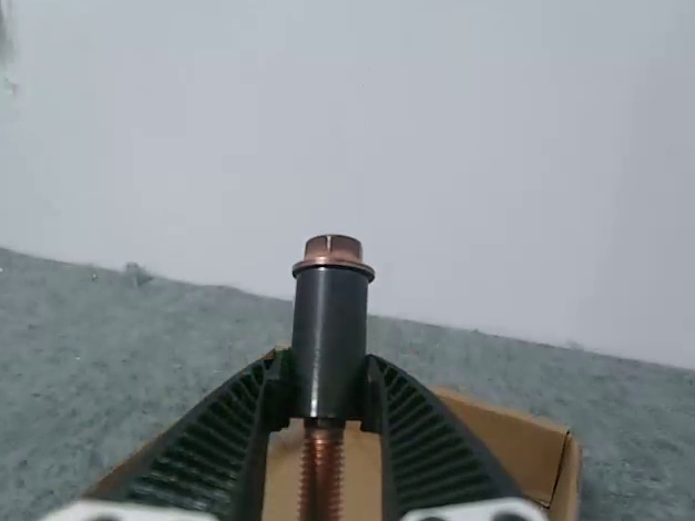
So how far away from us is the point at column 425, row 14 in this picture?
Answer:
Estimated at 0.362 meters.
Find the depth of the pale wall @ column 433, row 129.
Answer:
About 0.384 meters.
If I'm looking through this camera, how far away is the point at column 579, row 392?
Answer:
Around 0.334 meters.
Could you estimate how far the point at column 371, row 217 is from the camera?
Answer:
It's 0.424 meters away.
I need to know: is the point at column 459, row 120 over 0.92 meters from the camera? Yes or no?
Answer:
no
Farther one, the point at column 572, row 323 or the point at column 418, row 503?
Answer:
The point at column 572, row 323 is more distant.
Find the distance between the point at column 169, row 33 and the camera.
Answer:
That's 0.441 meters.
